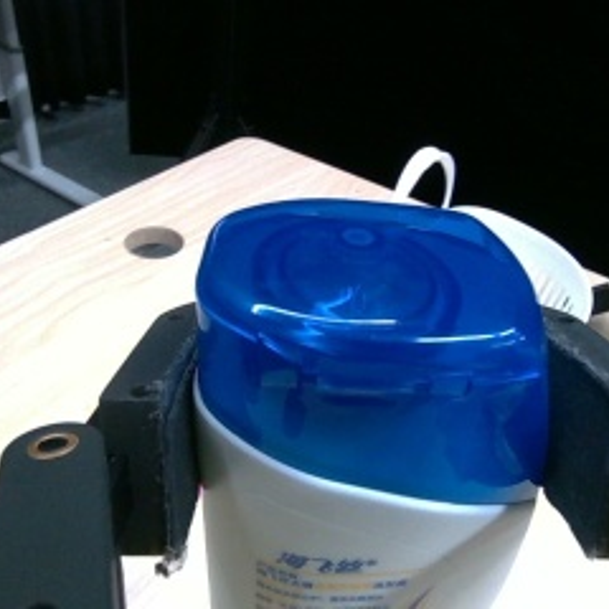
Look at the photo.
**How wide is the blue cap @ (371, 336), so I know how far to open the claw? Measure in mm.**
48 mm.

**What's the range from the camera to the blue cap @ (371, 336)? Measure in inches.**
2.7 in.

